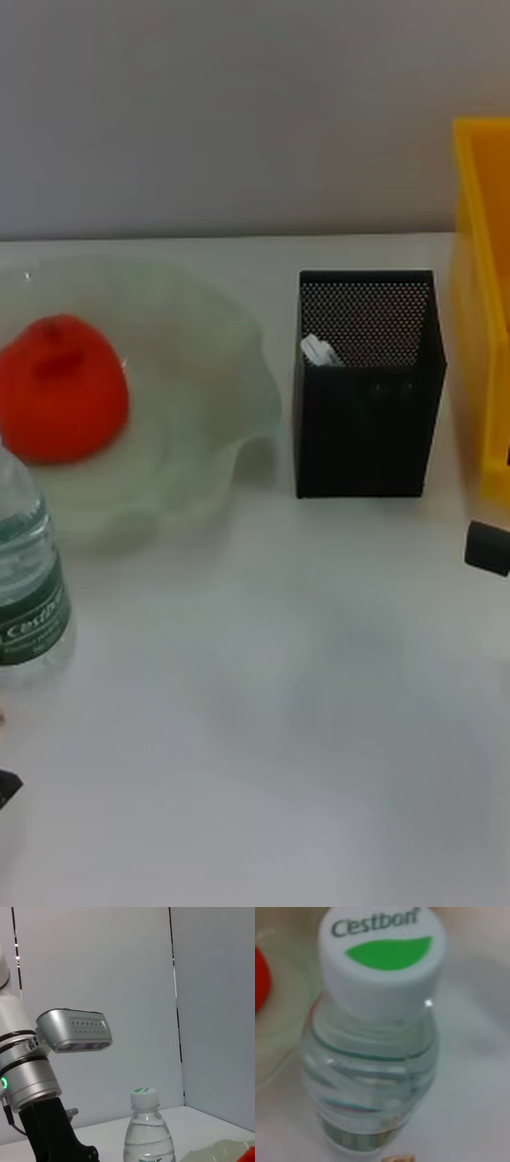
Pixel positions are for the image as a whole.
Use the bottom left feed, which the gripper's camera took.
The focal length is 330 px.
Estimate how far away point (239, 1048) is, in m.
0.733
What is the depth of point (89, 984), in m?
0.852
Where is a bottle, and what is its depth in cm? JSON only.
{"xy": [147, 1140], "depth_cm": 37.2}
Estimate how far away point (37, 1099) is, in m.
0.374
